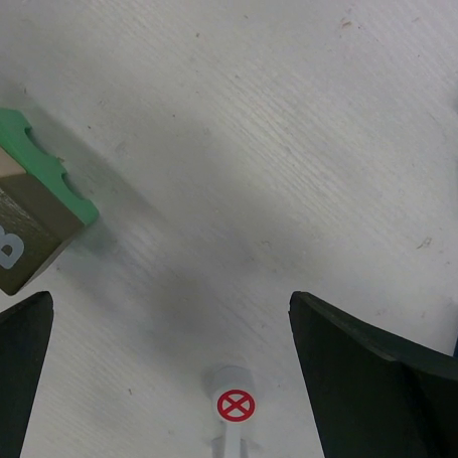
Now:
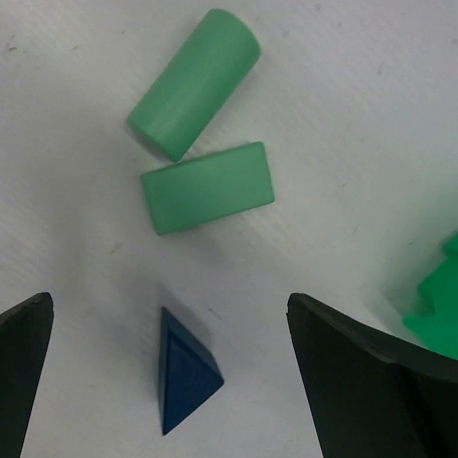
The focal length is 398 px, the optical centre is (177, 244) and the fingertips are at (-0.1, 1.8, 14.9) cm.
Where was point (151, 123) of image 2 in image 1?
out of view
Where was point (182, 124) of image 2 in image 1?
out of view
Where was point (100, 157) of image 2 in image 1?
[423, 142]
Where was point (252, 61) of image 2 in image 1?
out of view
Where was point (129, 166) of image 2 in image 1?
[455, 153]
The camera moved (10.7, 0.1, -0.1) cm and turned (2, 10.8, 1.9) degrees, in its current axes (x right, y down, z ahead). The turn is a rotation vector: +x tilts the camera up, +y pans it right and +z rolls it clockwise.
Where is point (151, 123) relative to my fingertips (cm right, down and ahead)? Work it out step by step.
Match in image 1: out of view, so can't triangulate
Depth: about 16.3 cm
Right of the camera = (x - centre x) * depth / focal length = (151 - 177) * 16.3 / 398 = -1.1 cm
Down from the camera = (y - centre y) * depth / focal length = (123 - 244) * 16.3 / 398 = -5.0 cm
Offset = (right, down, depth) - fingertips = (-1.1, -5.0, 16.3) - (-0.1, 1.8, 14.9) = (-1.0, -6.8, 1.4) cm
Would closing now pinch that exact spot? no
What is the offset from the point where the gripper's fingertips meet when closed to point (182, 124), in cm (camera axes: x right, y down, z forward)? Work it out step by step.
Match in image 1: out of view, so can't triangulate
Depth: about 16.5 cm
Right of the camera = (x - centre x) * depth / focal length = (182 - 177) * 16.5 / 398 = 0.2 cm
Down from the camera = (y - centre y) * depth / focal length = (124 - 244) * 16.5 / 398 = -5.0 cm
Offset = (right, down, depth) - fingertips = (0.2, -5.0, 16.5) - (-0.1, 1.8, 14.9) = (0.3, -6.8, 1.6) cm
Would closing now pinch that exact spot? no
